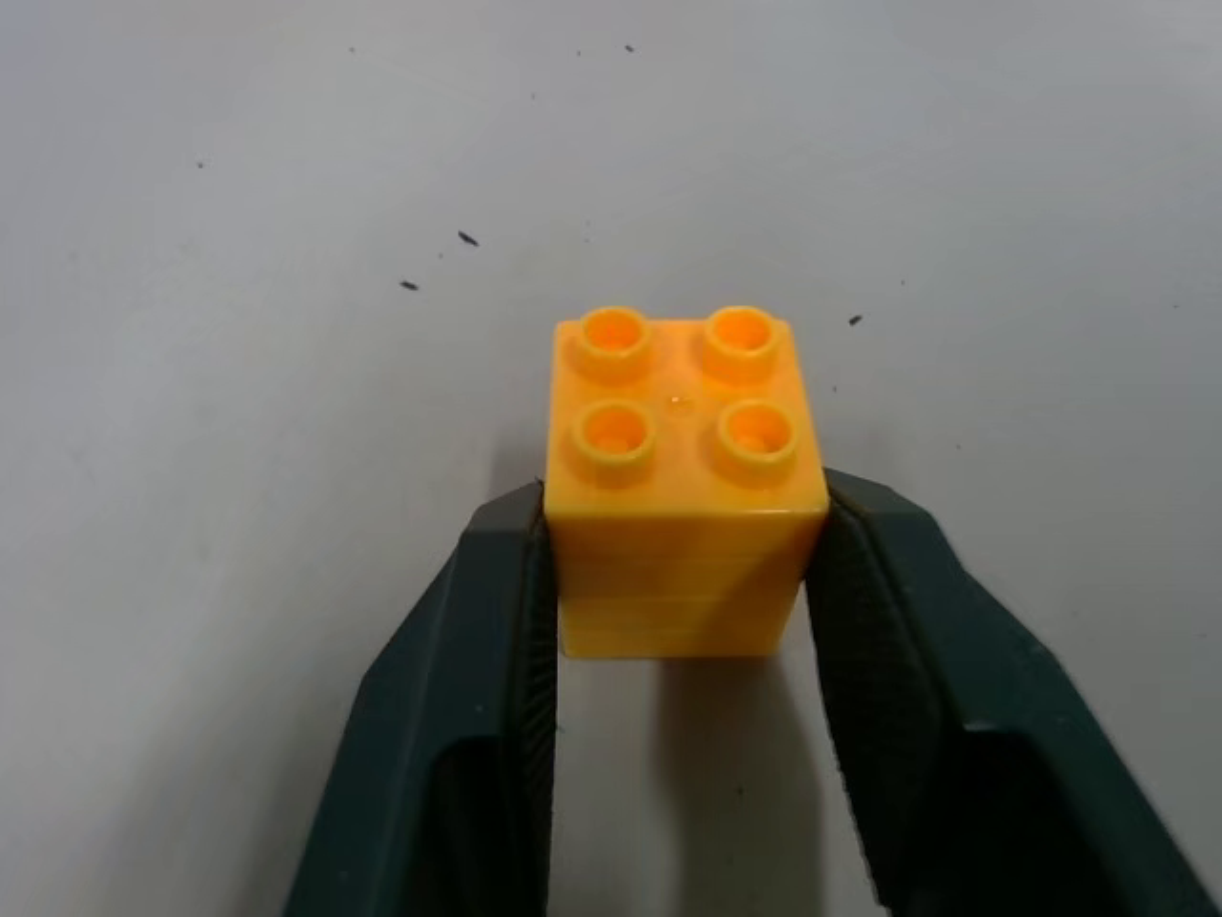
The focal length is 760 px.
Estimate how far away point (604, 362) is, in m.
0.09
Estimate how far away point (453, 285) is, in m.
0.15
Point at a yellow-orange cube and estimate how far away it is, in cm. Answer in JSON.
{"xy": [686, 480], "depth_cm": 8.5}
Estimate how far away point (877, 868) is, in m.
0.07
